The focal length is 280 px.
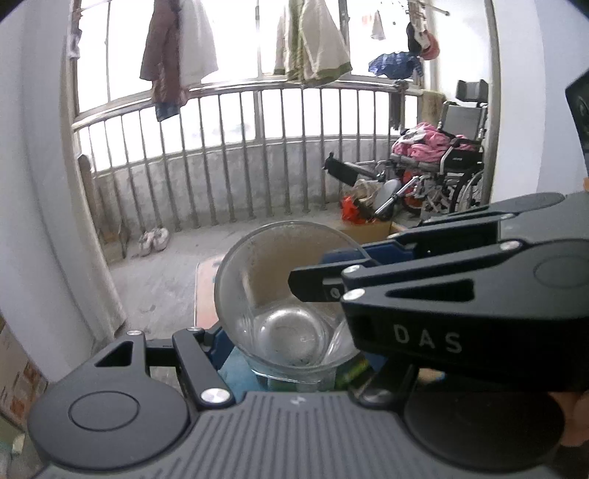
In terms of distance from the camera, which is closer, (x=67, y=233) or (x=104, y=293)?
(x=67, y=233)

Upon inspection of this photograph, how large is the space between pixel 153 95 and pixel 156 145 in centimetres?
67.3

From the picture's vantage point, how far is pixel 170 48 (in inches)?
39.79

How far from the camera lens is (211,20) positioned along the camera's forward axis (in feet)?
3.56

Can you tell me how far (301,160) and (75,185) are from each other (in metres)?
1.61

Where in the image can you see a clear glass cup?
(283, 294)

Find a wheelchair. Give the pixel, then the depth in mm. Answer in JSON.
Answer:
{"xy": [452, 165], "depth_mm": 1287}

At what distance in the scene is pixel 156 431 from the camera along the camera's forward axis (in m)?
0.04

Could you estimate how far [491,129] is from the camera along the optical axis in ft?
3.51

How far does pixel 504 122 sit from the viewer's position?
0.92 metres

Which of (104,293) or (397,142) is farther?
(397,142)

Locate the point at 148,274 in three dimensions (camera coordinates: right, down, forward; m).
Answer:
(-0.911, 0.164, 1.527)

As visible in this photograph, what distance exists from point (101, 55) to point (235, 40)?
1.13 m

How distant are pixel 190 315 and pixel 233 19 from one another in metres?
2.06

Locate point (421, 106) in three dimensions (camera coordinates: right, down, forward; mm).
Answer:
(1045, -1161, 1844)

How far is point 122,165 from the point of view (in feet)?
5.88

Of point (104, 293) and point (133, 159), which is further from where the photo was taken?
point (133, 159)

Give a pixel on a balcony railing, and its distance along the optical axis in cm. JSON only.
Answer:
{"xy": [239, 155], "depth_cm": 195.9}

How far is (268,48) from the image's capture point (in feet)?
5.32

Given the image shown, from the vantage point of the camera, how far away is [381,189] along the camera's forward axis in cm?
146.8
